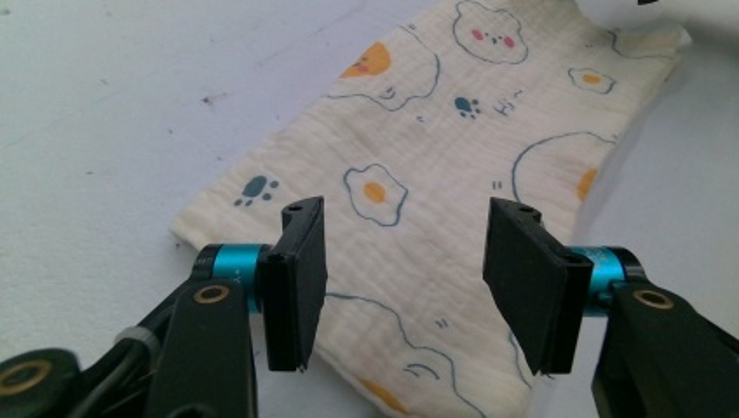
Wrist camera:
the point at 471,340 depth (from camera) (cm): 13.7
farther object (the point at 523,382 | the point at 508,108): point at 508,108
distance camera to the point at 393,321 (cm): 13.9
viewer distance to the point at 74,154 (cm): 17.1
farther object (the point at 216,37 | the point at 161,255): point at 216,37
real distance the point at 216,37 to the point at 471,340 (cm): 22.8
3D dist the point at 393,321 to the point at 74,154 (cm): 16.1
